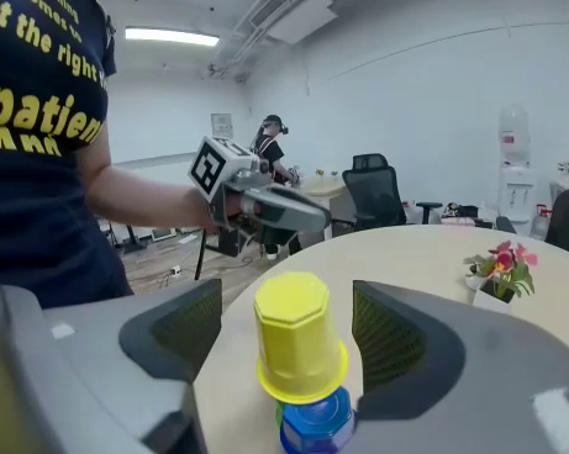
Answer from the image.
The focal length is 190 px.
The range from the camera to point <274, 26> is 1.50 m.
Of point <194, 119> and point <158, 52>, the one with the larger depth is point <194, 119>.
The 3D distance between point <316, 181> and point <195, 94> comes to 2.98 m.
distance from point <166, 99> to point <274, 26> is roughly 2.27 m
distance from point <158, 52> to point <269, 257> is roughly 3.63 m
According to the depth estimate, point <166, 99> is 2.49 m from the camera.
